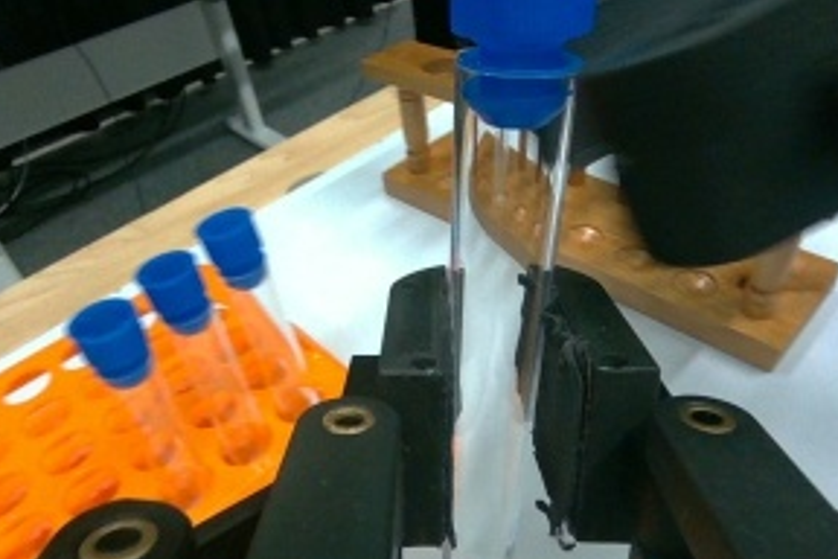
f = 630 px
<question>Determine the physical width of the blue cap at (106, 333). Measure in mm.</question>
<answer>14 millimetres</answer>
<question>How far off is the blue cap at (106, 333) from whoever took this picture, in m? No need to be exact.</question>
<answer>0.15 metres</answer>
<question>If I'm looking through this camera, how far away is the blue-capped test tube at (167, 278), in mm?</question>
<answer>165 millimetres</answer>
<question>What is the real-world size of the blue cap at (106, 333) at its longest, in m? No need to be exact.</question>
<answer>0.02 metres</answer>
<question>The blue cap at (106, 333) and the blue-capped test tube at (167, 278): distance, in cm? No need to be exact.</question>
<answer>2 centimetres</answer>
